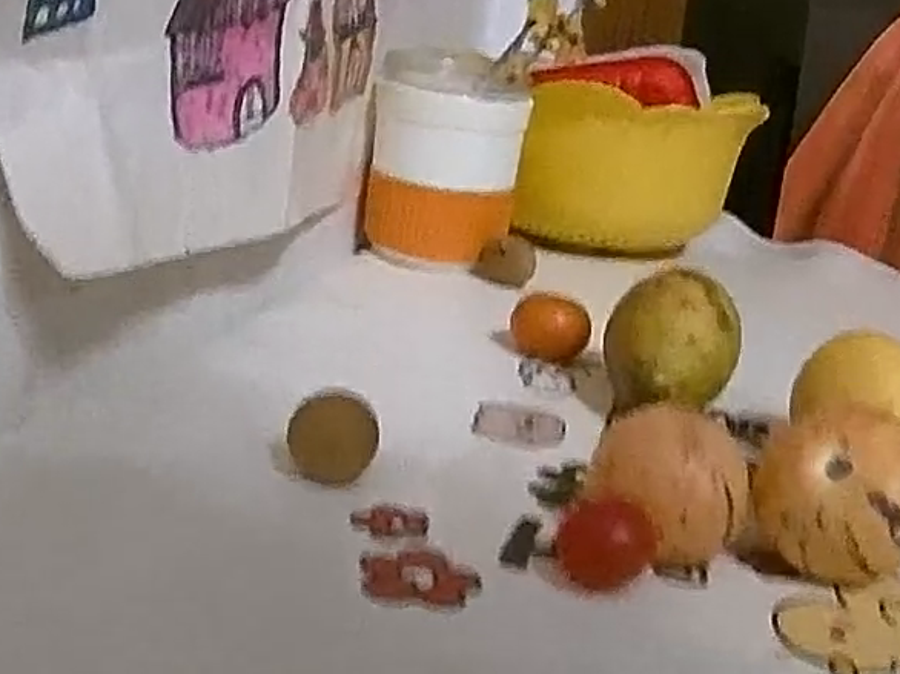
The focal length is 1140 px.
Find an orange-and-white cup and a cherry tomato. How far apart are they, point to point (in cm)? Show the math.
Orange-and-white cup: pixel (444, 128), depth ≈ 56.0 cm
Cherry tomato: pixel (607, 538), depth ≈ 28.1 cm
Offset across the image ≈ 18.0 cm
Depth offset = 56.0 − 28.1 = 27.9 cm
Straight-line distance = √(offset across the image² + depth offset²) = √(18.0² + 27.9²) = 33.2 cm
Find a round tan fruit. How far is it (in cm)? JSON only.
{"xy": [845, 481], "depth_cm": 28.2}
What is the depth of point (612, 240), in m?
0.65
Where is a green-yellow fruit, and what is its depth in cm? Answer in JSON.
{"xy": [675, 329], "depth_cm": 39.3}
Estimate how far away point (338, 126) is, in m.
0.54
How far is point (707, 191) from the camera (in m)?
0.65
